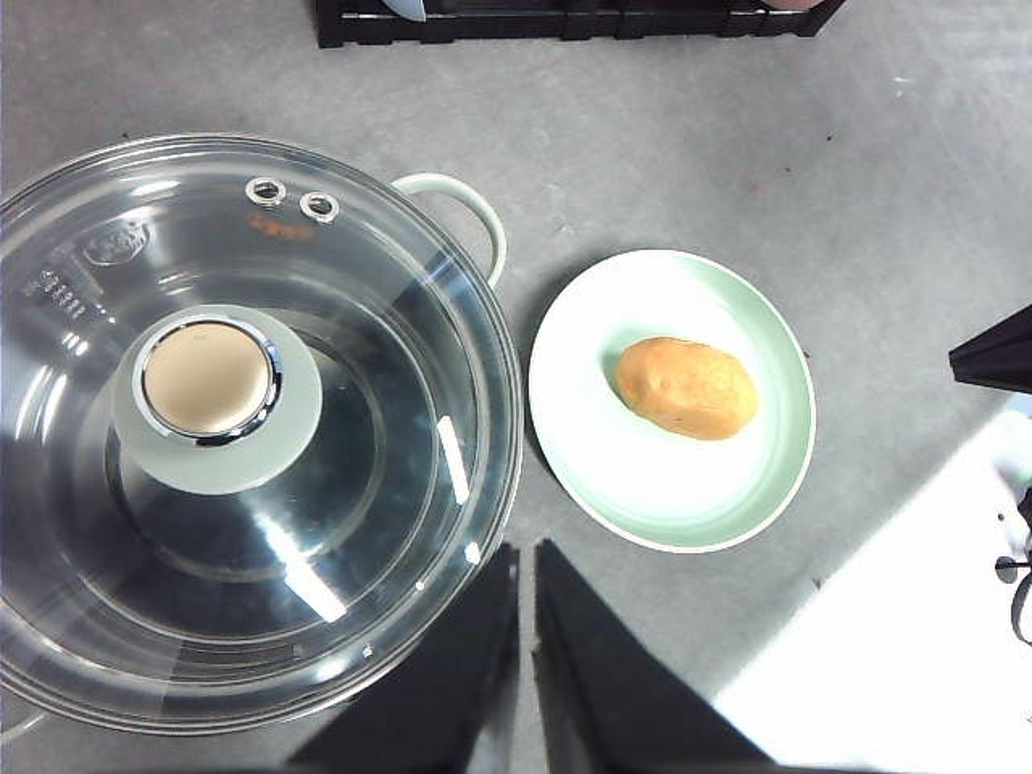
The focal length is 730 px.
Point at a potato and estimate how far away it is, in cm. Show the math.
Location: (689, 387)
Opposite edges: (616, 367), (757, 408)
Apparent size = sqrt((757 - 616)^2 + (408 - 367)^2) = 147 px
Real size ≈ 9.4 cm
Distance from the camera = focal length * real size / apparent size = 730 * 9.4 / 147 = 46.7 cm
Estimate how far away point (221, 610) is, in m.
0.355
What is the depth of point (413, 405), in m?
0.415
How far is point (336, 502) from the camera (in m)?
0.403
